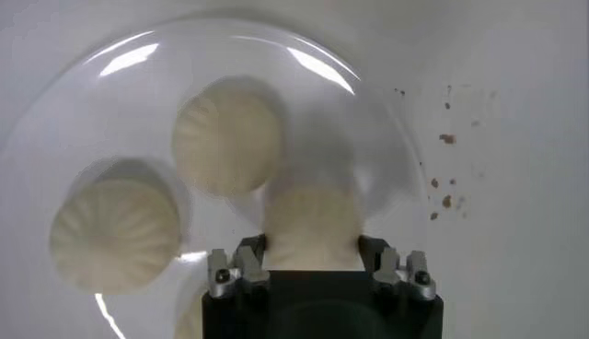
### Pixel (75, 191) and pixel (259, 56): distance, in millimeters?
Approximately 170 mm

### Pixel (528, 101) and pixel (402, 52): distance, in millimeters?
Approximately 132 mm

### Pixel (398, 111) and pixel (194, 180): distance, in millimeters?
Approximately 179 mm

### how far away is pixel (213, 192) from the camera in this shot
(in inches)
Approximately 9.1 in

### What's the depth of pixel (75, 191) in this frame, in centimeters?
Approximately 22.1 cm

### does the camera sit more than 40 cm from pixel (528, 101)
No

